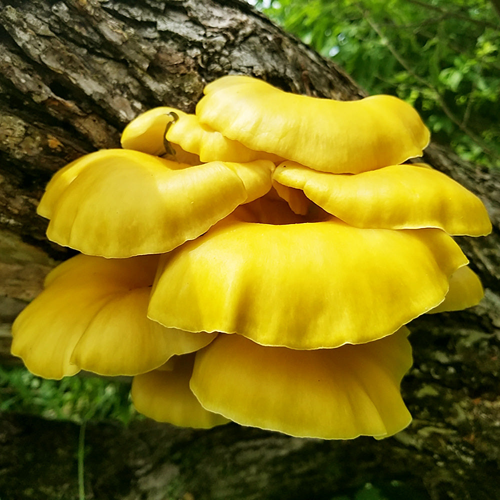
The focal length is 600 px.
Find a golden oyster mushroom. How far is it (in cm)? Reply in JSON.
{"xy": [303, 282], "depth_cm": 15.6}
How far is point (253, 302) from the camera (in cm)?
15.6
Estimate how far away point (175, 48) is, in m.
0.225
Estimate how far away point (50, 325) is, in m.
0.186
